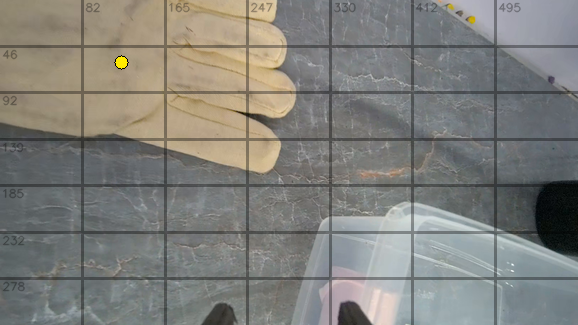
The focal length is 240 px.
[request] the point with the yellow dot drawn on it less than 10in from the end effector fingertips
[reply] Yes
